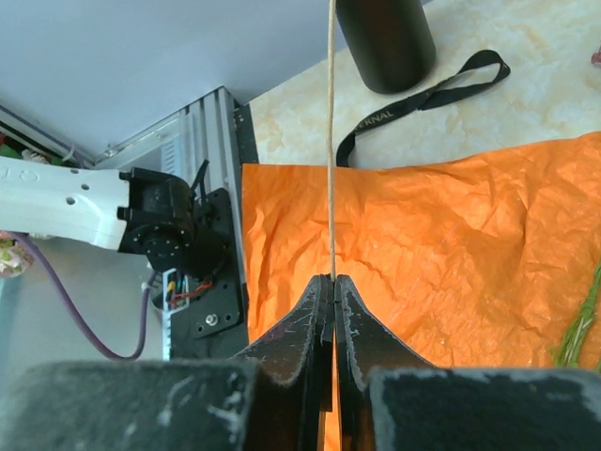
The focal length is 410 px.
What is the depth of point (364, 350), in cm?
8.0
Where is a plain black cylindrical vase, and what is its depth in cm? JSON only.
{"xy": [383, 23], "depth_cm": 43.5}
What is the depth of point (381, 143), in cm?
49.6
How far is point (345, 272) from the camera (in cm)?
42.5
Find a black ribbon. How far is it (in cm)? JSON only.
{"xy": [433, 98], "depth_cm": 49.0}
